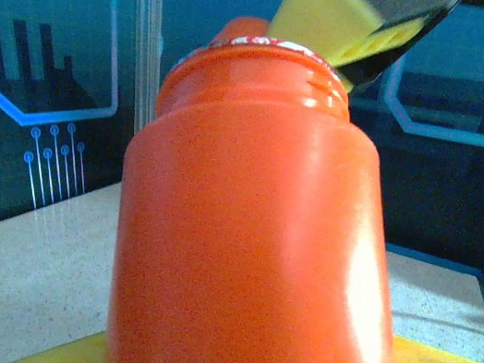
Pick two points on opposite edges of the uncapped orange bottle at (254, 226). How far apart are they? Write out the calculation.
True size: about 4.6 cm
Opposite edges: (118, 226), (382, 226)
Size in pixels = 382 - 118 = 264 px
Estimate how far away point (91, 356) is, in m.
0.07
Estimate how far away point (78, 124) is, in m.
0.69
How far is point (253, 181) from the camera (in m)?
0.05
